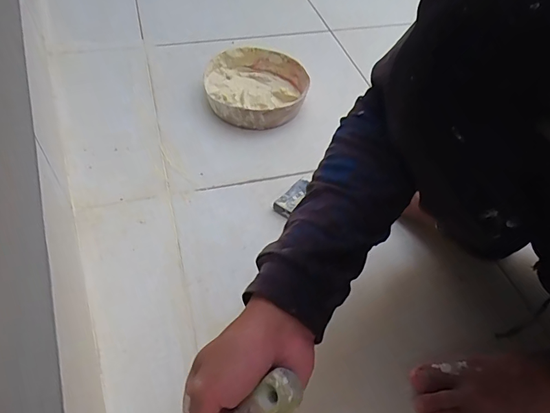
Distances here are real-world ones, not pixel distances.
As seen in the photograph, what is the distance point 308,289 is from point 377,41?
0.85 metres

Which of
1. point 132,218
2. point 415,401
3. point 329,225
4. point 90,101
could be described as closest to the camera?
point 329,225

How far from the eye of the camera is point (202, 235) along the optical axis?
54.6cm

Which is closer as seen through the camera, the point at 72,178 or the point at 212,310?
the point at 212,310

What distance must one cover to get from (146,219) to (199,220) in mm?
71

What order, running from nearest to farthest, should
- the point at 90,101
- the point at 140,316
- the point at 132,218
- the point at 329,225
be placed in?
the point at 329,225 → the point at 140,316 → the point at 132,218 → the point at 90,101

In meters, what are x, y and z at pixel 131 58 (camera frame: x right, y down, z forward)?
(-0.290, -0.299, 0.824)

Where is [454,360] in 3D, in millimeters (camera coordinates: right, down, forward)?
(188, 161, 426)

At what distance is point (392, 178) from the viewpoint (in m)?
0.37

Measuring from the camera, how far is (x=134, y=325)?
0.45 m

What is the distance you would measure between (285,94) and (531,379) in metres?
0.55

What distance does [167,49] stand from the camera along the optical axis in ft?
2.75

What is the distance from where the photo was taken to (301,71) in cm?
72.5

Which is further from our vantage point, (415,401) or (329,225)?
(415,401)

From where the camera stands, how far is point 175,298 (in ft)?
1.58

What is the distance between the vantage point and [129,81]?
0.86 m

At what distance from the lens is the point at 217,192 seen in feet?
1.94

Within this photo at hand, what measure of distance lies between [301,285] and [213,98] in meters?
0.47

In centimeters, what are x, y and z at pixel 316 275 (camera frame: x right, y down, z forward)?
(3.2, 5.2, 30.8)

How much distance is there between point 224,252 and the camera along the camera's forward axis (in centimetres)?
52.9

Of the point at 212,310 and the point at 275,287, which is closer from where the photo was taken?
the point at 275,287

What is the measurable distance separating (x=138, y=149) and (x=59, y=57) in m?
0.34

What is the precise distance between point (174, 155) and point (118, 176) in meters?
0.09
